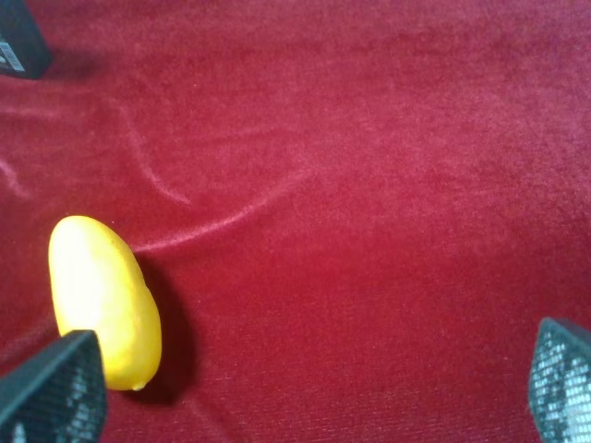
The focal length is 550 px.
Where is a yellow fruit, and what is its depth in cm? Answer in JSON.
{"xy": [102, 294], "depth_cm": 33.5}
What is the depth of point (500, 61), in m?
0.502
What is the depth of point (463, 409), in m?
0.344
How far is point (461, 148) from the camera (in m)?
0.453
